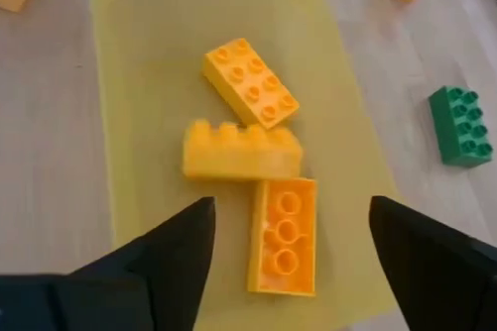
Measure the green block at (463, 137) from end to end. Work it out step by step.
True span ≈ 6.6 cm
Endpoints: (452, 86), (470, 167)
Span in pixels = √((470 - 452)² + (167 - 86)²) = 83 px
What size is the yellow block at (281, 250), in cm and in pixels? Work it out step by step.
True span ≈ 5.8 cm
Endpoints: (280, 293), (285, 181)
Span in pixels = √((285 - 280)² + (293 - 181)²) = 112 px
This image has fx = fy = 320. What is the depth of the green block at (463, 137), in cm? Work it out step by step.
Depth = focal length · true span / span in pixels = 320 · 6.6 / 83 = 25.4 cm
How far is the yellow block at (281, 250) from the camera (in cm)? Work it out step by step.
Depth = focal length · true span / span in pixels = 320 · 5.8 / 112 = 16.6 cm
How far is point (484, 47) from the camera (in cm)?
32.6
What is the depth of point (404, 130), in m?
0.25
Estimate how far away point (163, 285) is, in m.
0.07
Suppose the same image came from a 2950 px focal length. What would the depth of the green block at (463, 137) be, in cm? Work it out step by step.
Depth = focal length · true span / span in pixels = 2950 · 6.6 / 83 = 234.6 cm
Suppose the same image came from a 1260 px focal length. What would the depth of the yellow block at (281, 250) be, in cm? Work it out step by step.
Depth = focal length · true span / span in pixels = 1260 · 5.8 / 112 = 65.2 cm
